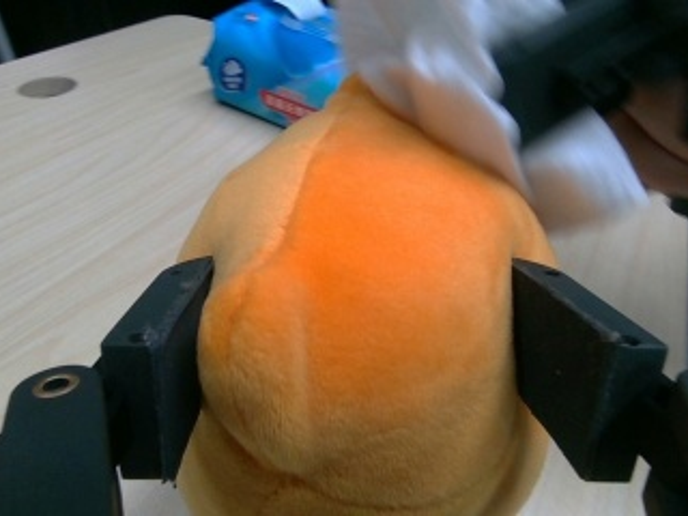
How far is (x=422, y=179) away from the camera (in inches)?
3.40

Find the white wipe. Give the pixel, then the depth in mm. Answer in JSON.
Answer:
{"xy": [439, 74], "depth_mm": 89}

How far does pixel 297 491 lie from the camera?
0.074 m

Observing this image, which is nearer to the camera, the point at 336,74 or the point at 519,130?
the point at 519,130

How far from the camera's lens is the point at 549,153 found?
0.106 metres

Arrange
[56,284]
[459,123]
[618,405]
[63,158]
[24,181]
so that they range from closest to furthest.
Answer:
[618,405] < [459,123] < [56,284] < [24,181] < [63,158]

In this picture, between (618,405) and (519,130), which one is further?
(519,130)

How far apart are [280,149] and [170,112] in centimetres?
33.5

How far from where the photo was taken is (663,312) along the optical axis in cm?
25.6

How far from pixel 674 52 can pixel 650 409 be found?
81mm

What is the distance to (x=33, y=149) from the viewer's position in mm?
325

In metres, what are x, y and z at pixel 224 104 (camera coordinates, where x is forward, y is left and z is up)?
(0.401, 0.105, 0.135)

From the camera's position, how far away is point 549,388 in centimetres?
8.1

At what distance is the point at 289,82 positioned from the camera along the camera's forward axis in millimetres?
341

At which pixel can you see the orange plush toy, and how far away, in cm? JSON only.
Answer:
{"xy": [366, 323], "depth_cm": 7.3}

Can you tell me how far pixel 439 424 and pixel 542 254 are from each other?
0.047m

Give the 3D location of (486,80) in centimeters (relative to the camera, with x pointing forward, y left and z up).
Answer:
(9.0, -2.7, 3.4)

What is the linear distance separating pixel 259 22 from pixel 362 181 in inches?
12.83

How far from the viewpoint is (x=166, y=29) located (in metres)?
0.543
